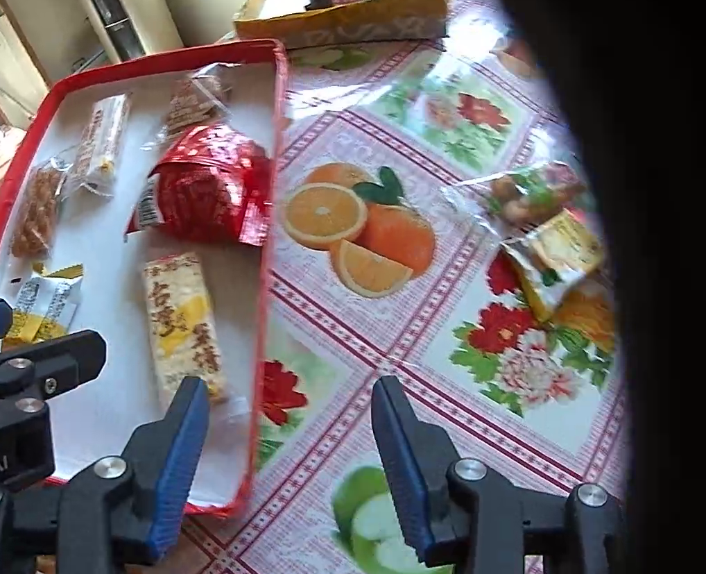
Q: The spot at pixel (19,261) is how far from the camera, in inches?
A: The depth is 8.5 inches.
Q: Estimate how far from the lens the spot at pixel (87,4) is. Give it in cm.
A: 125.4 centimeters, roughly.
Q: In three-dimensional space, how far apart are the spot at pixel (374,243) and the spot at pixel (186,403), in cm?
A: It comes to 15.6 centimeters.
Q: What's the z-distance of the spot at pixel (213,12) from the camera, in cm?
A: The camera is 157.9 centimeters from the spot at pixel (213,12).
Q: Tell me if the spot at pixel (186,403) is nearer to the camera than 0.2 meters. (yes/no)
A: Yes
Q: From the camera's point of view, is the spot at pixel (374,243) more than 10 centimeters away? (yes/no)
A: Yes
